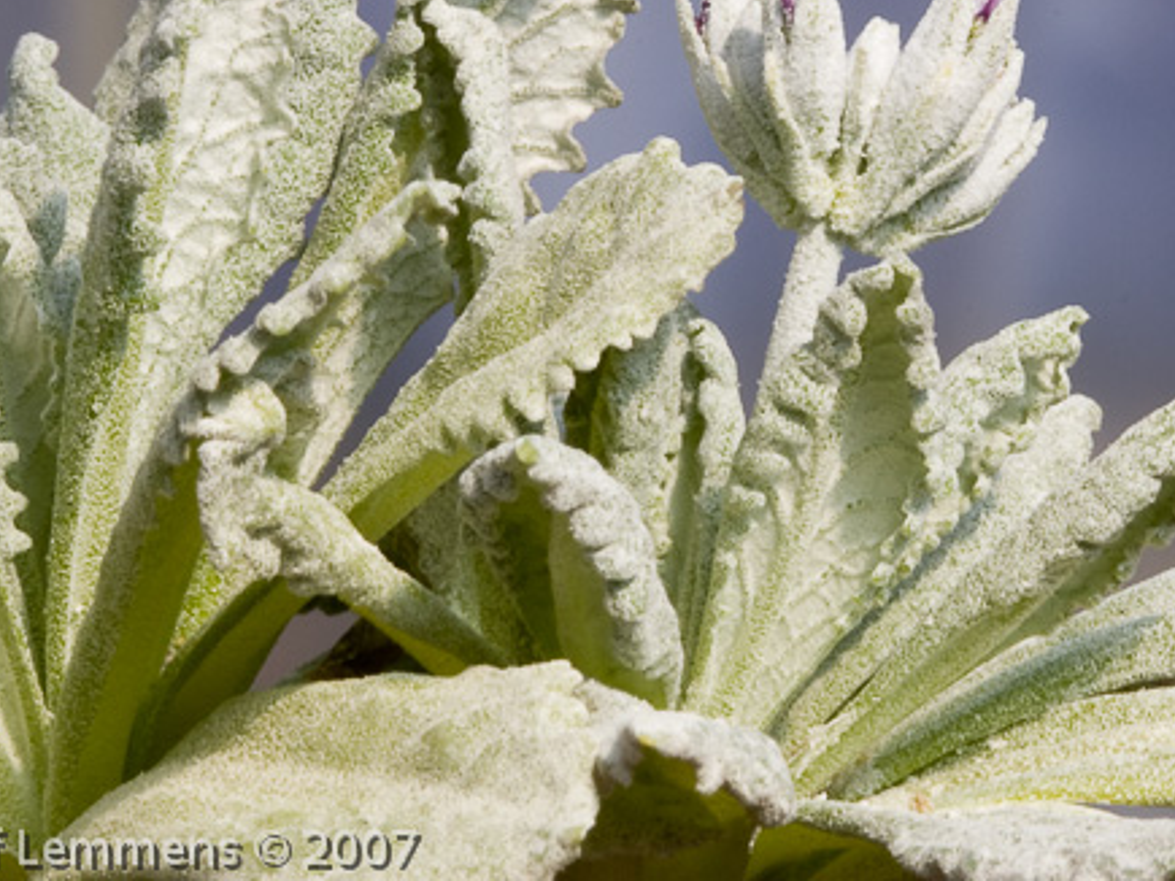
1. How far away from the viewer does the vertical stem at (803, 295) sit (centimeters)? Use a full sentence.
In camera coordinates, the vertical stem at (803, 295) has a depth of 13.4 centimeters.
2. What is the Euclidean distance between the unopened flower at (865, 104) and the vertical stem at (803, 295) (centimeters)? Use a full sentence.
The distance from the unopened flower at (865, 104) to the vertical stem at (803, 295) is 0.9 centimeters.
